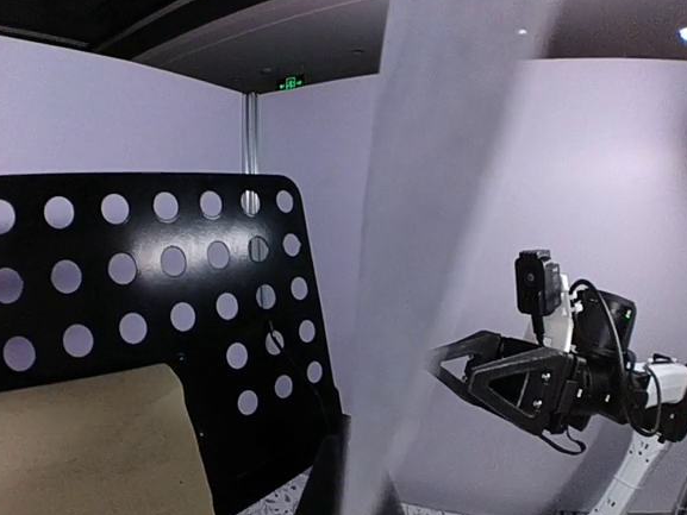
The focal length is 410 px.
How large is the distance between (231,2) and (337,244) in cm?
244.5

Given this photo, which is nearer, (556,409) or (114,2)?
(556,409)

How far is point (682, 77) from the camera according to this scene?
49.6cm

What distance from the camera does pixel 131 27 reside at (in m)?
2.347

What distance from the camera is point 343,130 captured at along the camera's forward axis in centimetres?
81.6

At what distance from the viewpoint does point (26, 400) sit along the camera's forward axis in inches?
6.81

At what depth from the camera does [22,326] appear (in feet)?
0.643

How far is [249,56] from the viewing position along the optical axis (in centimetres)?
315.8

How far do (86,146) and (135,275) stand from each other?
0.425 m

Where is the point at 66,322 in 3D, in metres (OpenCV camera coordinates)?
(-0.181, 0.044, 0.221)

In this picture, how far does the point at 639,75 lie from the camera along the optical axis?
53.6cm

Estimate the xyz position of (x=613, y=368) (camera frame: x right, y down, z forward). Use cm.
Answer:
(25.7, 10.7, 31.9)

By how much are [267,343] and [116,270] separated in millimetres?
151

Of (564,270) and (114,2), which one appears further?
(114,2)

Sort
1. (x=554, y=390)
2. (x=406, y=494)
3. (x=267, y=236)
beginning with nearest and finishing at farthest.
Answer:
(x=554, y=390) → (x=267, y=236) → (x=406, y=494)

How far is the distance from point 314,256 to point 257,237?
0.522m

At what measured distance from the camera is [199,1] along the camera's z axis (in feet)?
7.608

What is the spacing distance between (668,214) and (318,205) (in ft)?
2.281

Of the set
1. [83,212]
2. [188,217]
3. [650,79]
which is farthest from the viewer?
[650,79]

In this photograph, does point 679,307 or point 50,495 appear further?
point 679,307

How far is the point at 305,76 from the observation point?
360.1 centimetres

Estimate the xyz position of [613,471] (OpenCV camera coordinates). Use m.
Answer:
(0.552, 0.445, 0.628)

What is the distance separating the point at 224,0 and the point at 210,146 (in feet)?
7.351
